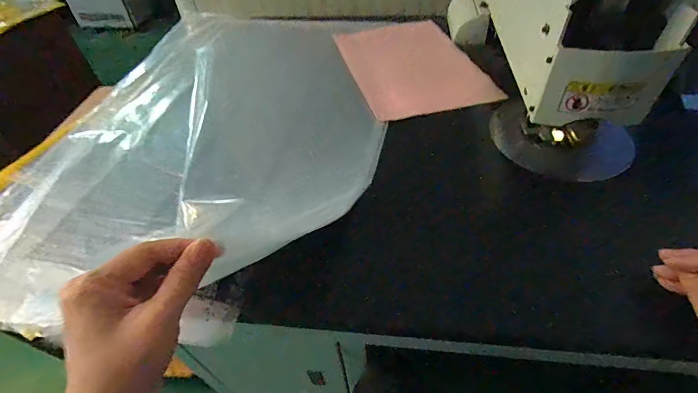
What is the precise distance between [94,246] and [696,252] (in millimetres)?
584

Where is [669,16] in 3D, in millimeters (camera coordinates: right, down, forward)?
(325, -183, 358)

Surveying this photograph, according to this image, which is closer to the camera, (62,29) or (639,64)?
(639,64)

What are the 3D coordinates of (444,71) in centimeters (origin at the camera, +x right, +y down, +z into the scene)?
(15.7, -20.6, 58.5)

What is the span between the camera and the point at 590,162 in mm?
489

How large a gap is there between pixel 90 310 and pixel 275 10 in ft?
3.079

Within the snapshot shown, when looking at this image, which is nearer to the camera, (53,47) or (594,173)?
(594,173)

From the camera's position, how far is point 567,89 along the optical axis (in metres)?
0.384

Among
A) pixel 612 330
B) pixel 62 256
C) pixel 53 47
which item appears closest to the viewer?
pixel 612 330

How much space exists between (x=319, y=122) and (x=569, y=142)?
352 millimetres

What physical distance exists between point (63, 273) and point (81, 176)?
0.164 metres

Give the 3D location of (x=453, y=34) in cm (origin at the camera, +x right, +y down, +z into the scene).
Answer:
(20.9, -32.7, 71.3)

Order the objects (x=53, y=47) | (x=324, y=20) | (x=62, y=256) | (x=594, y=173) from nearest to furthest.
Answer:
(x=62, y=256) < (x=594, y=173) < (x=324, y=20) < (x=53, y=47)

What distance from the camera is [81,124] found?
2.048ft

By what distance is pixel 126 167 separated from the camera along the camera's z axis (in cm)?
49.0

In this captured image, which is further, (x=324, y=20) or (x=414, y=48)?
(x=324, y=20)

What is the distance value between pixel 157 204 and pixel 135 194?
0.041 m

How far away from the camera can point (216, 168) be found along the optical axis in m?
0.474

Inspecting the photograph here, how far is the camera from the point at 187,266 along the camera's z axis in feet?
0.765

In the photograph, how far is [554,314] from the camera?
0.384 meters

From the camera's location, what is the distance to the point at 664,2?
34.9 centimetres

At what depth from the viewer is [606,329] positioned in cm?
34.3

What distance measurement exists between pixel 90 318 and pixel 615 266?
0.433m
